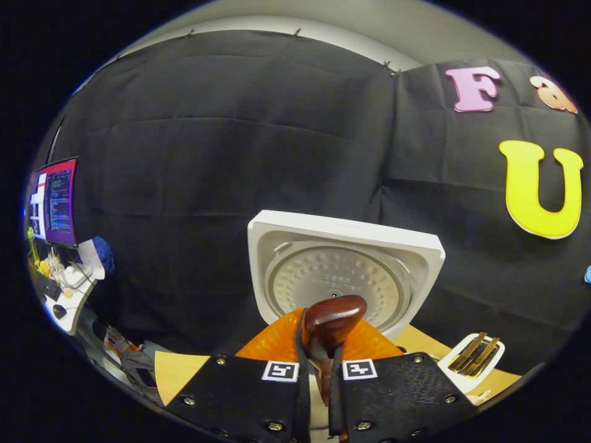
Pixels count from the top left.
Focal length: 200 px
Query: Need to know the nearer one: the spoon seen at (332, 320) or the lid seen at (347, 271).
Result: the spoon
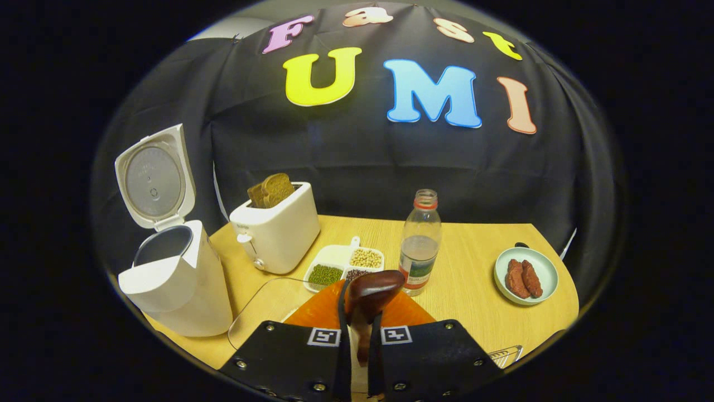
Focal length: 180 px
Query: Need to know the nearer one: the wooden table seen at (474, 296) or point (394, 291).
Result: point (394, 291)
